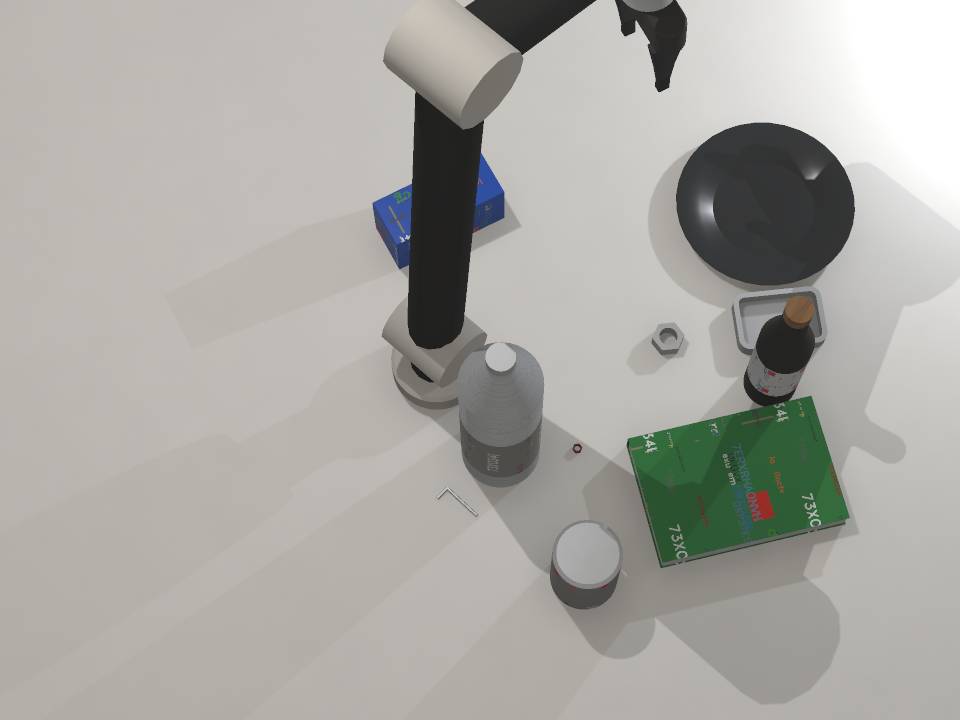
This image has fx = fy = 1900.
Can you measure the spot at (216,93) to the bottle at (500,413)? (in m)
0.64 meters
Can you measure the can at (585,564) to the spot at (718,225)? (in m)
0.47 meters
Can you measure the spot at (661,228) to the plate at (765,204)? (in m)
0.13 meters
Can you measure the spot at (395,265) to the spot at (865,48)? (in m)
0.63 meters
